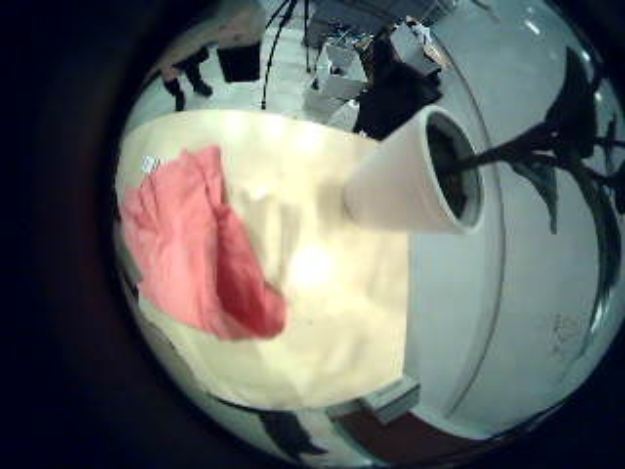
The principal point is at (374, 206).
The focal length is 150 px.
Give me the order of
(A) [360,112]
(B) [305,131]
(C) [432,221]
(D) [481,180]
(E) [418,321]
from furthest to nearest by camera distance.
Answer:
1. (A) [360,112]
2. (E) [418,321]
3. (B) [305,131]
4. (D) [481,180]
5. (C) [432,221]

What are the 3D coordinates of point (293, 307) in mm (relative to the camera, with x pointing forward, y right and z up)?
(216, -151, -189)

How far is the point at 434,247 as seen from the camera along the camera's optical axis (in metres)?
0.76

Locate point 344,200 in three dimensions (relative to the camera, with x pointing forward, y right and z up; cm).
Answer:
(29.6, -6.2, 1.3)

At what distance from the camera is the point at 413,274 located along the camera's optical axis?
0.82 meters

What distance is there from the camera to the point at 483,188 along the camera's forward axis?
0.710 ft

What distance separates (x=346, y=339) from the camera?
10.05 inches

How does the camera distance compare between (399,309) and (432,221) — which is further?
(399,309)

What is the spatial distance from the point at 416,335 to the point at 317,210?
99.8 centimetres

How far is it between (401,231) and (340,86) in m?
1.06

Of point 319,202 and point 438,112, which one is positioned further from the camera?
point 319,202

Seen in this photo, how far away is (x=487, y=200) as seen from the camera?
1.882 ft

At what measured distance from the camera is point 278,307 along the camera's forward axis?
175 millimetres

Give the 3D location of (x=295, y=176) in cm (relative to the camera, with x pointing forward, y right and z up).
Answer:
(25.4, -15.0, 5.6)

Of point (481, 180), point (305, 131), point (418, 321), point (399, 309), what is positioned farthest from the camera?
point (418, 321)

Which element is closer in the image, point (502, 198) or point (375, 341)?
point (375, 341)

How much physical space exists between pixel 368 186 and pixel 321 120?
1.16 m

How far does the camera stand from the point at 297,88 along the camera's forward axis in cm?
96.3

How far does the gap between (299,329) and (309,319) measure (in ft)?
0.10

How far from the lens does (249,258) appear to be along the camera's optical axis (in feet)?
0.59

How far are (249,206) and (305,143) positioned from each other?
0.536 feet

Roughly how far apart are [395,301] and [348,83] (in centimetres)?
117.8

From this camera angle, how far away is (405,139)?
15.4 centimetres
